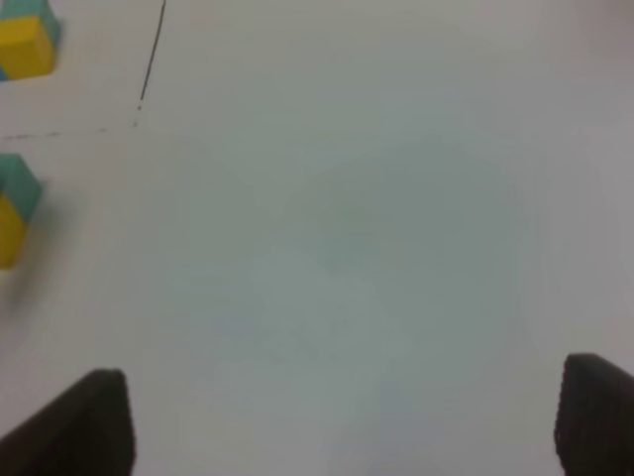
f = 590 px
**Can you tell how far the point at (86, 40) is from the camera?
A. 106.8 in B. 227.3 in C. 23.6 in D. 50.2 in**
C

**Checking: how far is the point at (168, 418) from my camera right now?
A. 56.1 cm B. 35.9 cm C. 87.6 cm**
B

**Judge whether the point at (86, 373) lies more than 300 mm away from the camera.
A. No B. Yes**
B

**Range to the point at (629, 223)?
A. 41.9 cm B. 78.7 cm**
A

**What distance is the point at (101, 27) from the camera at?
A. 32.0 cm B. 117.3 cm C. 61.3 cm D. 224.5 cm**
C

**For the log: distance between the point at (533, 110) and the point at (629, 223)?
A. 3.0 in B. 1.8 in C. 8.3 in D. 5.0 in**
D

